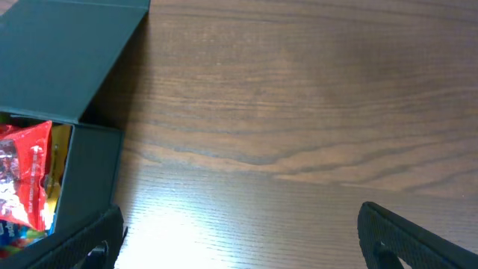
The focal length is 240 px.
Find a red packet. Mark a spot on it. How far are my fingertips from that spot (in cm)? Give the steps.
Where the fingertips would meet: pixel (236, 222), depth ≈ 9.5 cm
Red packet: pixel (25, 142), depth ≈ 24.2 cm
Forward = object depth - fingertip depth = 24.2 - 9.5 = 14.7 cm
Right of the fingertips ≈ -21.3 cm
Down from the fingertips ≈ -2.6 cm
Distance = √(forward² + right² + down²) = √(14.7² + (-21.3)² + (-2.6)²) = 26.0 cm
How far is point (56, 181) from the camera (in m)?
0.26
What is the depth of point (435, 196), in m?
0.26
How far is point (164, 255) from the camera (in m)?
0.30
